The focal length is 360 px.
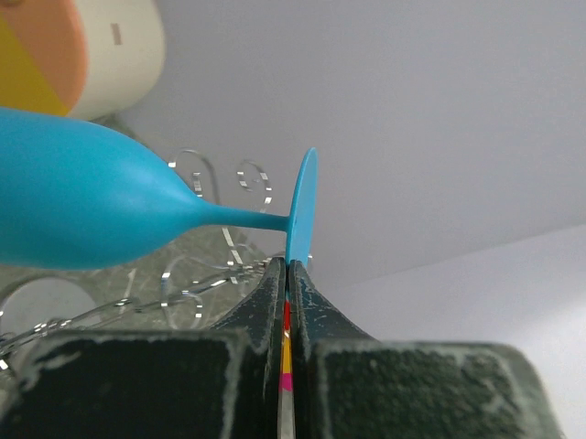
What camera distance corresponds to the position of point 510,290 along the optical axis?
0.90 m

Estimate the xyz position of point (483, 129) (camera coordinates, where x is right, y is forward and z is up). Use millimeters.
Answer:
(373, 691, 180)

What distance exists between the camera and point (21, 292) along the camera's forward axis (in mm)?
435

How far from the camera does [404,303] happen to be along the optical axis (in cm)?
102.8

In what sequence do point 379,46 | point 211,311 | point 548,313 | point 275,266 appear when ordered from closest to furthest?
point 275,266 → point 379,46 → point 211,311 → point 548,313

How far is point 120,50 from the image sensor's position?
1.366 ft

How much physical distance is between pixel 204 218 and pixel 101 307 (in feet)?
1.41

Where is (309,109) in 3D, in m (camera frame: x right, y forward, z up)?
(0.034, 0.678, 0.214)

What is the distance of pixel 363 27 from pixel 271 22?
0.14 m

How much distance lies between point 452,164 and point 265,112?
411mm

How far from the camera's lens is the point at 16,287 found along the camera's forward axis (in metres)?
0.44

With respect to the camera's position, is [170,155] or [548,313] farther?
[548,313]

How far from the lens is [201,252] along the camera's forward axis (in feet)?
2.64

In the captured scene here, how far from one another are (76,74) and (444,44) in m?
0.53

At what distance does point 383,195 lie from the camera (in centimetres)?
84.6

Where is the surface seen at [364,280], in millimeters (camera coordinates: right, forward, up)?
(230, 1133, -185)

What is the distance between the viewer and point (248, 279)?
2.978ft

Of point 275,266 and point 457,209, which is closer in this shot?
point 275,266

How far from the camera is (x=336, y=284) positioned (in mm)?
1168

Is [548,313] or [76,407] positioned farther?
[548,313]

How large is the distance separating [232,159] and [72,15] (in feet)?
1.48

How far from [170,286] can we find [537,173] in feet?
2.65

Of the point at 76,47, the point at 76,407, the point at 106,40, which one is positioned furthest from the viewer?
the point at 106,40
